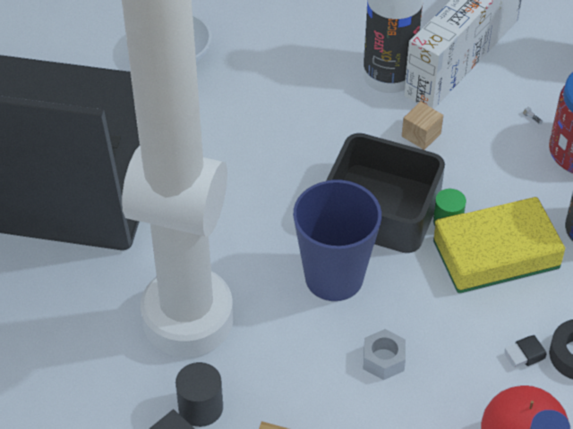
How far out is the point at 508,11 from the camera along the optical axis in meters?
1.556

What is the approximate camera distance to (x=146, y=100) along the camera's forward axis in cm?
106.6

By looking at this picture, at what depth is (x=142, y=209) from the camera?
1.164m

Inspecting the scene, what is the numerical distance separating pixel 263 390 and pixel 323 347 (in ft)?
0.242

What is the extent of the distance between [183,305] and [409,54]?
1.292 feet

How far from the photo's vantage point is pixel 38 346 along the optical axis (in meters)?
1.319

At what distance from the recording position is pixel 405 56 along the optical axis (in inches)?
58.65

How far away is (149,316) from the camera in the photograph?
1.298 metres

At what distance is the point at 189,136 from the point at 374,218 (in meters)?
0.267

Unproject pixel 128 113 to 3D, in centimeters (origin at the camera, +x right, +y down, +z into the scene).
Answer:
(-17.0, -10.8, 149.3)

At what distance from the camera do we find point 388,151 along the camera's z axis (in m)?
1.426

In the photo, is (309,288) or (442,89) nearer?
(309,288)

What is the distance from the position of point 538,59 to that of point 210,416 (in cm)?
58.8

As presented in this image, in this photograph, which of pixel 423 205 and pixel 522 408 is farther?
pixel 423 205

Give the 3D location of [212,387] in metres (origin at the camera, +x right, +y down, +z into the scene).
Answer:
(-0.066, 0.154, 1.239)

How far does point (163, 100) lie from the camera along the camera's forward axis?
1061 millimetres

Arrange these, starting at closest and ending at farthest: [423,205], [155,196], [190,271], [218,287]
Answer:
[155,196]
[190,271]
[218,287]
[423,205]
